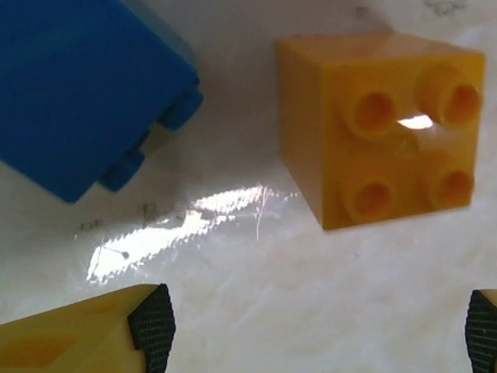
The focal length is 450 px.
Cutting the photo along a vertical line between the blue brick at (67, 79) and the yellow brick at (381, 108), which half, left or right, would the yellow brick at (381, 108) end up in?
Right.

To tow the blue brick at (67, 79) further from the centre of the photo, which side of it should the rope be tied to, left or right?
Left.

